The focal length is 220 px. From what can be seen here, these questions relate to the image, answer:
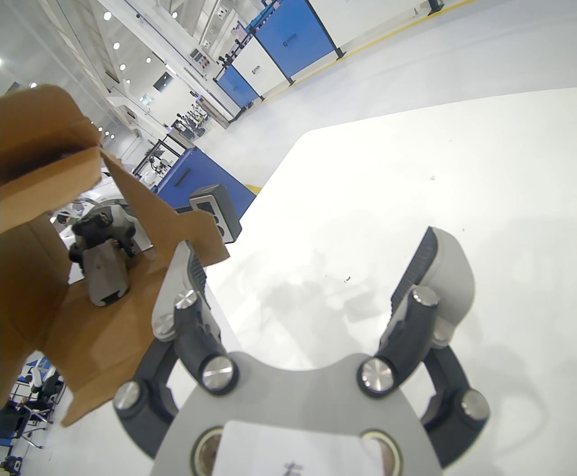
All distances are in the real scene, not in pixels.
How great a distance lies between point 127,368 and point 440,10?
135.98 inches

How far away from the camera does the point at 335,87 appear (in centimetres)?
258.6

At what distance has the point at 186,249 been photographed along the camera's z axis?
0.11 m

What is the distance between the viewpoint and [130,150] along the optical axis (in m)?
4.98

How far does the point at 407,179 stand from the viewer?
1.200ft

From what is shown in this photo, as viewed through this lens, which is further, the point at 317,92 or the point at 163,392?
the point at 317,92

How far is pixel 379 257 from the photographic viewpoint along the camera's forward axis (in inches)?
12.58

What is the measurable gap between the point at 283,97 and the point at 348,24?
143.5 centimetres

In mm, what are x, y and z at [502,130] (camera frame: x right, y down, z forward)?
(305, -142, 303)

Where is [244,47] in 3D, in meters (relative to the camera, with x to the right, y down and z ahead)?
(-0.986, -3.403, 3.918)

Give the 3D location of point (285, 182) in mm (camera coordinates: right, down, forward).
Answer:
(-28, -131, 635)

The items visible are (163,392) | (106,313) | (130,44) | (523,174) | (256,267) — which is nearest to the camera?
(163,392)

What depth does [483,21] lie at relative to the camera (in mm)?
1535

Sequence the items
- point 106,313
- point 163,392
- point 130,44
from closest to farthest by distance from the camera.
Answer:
point 163,392
point 106,313
point 130,44

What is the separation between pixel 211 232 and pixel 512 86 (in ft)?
5.68

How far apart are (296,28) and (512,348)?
168.56 inches

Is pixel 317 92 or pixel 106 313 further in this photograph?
pixel 317 92

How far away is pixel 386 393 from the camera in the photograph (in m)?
0.05

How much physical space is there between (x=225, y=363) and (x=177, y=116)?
6.61 meters

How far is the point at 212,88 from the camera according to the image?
4.67 m

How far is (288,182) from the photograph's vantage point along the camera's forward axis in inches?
24.45

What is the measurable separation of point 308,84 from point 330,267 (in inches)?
148.40

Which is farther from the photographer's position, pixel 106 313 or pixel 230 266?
pixel 230 266
